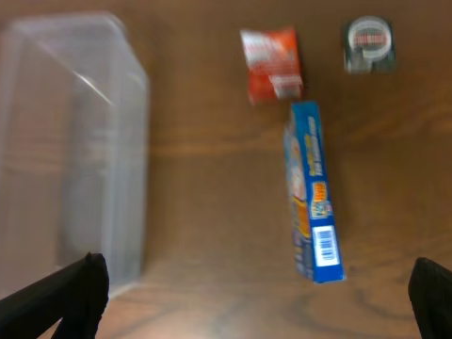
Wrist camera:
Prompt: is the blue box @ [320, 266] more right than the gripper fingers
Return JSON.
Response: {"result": true}

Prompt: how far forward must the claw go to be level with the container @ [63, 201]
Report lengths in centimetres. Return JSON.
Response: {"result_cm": 26.8}

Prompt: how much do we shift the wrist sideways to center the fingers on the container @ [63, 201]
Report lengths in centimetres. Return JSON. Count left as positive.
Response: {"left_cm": 25.6}

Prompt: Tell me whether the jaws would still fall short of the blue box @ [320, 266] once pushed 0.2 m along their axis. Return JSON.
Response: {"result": false}

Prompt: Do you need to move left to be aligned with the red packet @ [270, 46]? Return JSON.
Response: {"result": false}

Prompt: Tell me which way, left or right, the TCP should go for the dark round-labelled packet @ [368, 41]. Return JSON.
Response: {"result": "right"}

